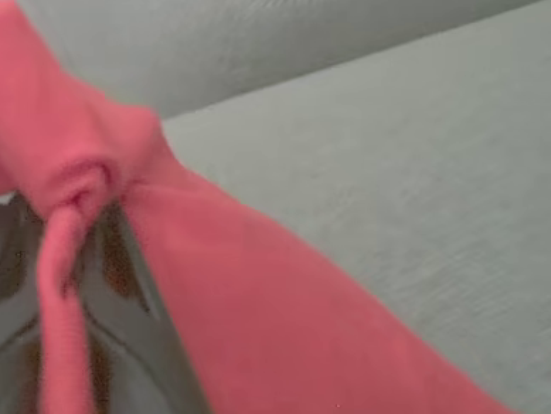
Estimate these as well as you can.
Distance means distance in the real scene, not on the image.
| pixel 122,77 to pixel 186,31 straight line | 4.1 in |
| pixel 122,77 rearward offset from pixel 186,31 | 3.1 in |
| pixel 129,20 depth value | 21.8 in |
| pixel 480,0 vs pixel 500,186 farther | pixel 480,0 |
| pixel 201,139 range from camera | 12.3 in |
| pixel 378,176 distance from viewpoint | 11.5 in |
